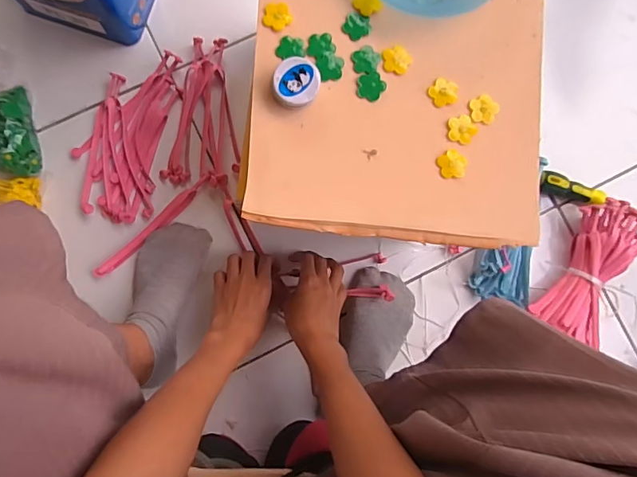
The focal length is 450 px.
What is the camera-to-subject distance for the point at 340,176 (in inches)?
14.26

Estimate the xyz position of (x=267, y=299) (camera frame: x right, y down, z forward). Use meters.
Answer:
(-0.061, 0.069, 0.527)

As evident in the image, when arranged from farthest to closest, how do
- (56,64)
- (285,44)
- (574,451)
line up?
(56,64)
(285,44)
(574,451)

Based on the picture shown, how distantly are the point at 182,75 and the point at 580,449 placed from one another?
1.835ft

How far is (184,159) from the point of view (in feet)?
1.879

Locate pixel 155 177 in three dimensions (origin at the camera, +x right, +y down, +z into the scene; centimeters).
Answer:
(-21.9, -8.3, 57.0)

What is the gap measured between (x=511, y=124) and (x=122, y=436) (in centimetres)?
37.9

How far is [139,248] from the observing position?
0.561 m

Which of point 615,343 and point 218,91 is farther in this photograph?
point 615,343

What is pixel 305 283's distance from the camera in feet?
1.682

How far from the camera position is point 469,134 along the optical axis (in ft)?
1.217

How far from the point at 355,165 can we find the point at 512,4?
189 millimetres

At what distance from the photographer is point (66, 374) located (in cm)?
28.1

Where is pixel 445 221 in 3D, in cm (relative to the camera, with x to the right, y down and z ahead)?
(10.0, -1.5, 37.0)

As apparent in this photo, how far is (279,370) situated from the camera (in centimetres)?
59.5

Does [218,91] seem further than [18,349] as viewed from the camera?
Yes

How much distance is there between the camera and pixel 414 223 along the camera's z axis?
0.366m

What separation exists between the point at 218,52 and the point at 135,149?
0.171 m

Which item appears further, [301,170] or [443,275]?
[443,275]

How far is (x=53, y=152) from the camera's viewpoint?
0.549 meters

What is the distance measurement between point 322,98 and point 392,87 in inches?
2.30

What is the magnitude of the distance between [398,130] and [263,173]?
0.116m

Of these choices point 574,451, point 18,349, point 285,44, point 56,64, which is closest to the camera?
point 18,349
